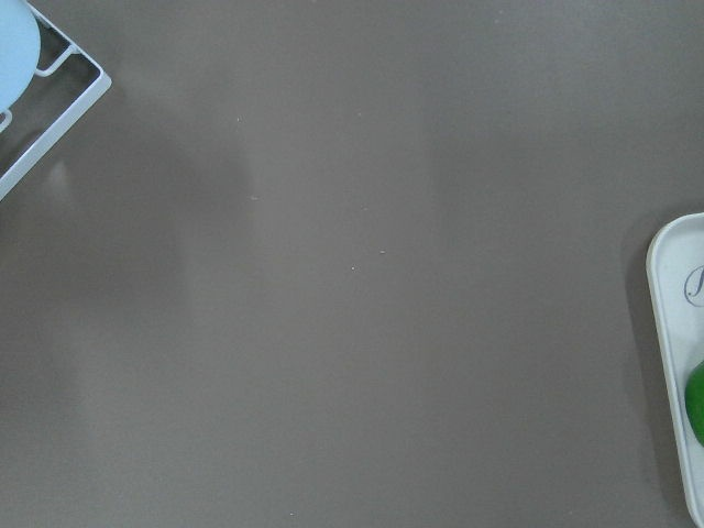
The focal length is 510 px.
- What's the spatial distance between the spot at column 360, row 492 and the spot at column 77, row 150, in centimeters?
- 28.0 centimeters
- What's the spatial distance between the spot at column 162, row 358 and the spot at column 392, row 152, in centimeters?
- 19.7 centimeters
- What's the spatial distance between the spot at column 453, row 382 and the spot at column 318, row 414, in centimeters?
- 8.9 centimeters
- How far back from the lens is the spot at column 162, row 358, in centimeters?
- 31.8 centimeters
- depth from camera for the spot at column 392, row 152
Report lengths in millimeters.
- 338 millimeters
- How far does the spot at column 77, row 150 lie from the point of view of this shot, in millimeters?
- 321 millimeters
